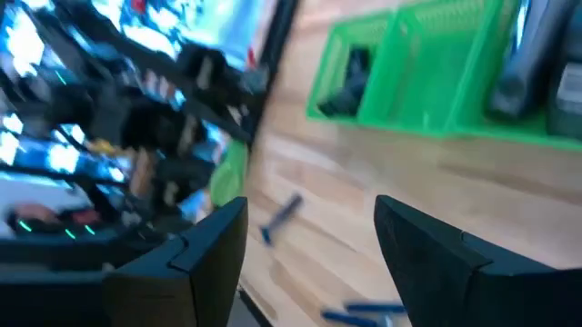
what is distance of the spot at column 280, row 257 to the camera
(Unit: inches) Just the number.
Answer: 20.0
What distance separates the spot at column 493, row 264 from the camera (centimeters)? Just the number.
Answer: 5.9
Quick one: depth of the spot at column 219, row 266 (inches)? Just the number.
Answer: 2.9
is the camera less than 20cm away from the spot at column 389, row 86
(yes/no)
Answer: No.
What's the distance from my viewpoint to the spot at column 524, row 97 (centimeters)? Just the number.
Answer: 24.4
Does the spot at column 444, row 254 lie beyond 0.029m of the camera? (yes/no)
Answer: Yes.
